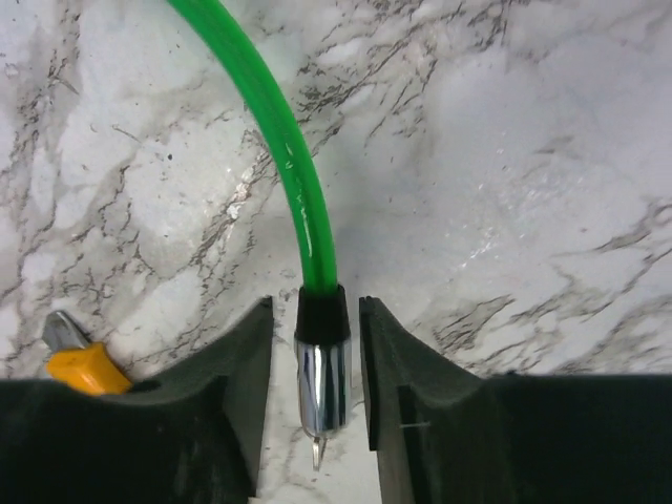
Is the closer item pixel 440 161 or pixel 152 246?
pixel 440 161

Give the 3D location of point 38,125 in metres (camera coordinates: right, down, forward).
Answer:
(-0.133, -0.057, 0.179)

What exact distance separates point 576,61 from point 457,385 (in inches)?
5.67

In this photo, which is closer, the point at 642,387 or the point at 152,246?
the point at 642,387

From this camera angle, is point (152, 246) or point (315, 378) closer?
point (315, 378)

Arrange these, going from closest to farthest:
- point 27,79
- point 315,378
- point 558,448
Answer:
1. point 558,448
2. point 315,378
3. point 27,79

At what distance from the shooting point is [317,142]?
171 mm

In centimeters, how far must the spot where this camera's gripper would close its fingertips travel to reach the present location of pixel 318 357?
1.8

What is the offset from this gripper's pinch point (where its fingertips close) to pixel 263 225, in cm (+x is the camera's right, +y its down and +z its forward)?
(-2.8, -3.3, 3.5)

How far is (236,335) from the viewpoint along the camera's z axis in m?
0.107

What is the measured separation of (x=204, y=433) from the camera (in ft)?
0.219

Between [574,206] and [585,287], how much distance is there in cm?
3.8

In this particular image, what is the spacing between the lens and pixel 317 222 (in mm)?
141

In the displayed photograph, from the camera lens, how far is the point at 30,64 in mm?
171

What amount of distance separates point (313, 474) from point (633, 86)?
237mm

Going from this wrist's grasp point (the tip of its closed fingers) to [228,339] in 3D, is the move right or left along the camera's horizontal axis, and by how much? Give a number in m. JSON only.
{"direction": "left", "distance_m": 0.022}

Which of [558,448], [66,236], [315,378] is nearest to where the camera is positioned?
[558,448]

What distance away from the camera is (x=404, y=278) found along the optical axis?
0.187 meters

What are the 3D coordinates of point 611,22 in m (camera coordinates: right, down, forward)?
(0.100, -0.085, 0.149)

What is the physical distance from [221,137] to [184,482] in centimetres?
14.2

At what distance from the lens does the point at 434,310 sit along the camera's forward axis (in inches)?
7.50

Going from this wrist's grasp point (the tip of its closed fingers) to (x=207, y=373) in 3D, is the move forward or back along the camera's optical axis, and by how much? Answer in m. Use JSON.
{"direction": "back", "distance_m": 0.066}

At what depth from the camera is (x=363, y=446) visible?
22.1cm

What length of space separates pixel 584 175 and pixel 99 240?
0.713ft

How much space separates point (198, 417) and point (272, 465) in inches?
7.45

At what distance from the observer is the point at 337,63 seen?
161mm

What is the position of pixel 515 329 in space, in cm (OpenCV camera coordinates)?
(8.1, 3.4, 19.0)
